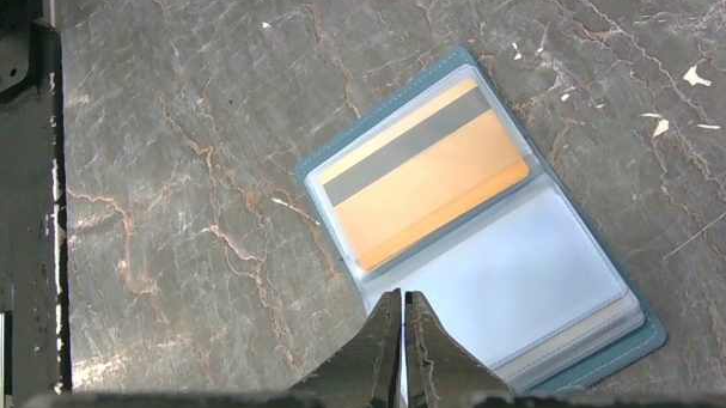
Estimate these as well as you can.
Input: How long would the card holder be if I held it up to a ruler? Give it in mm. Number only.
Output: 146
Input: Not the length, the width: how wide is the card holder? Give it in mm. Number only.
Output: 98
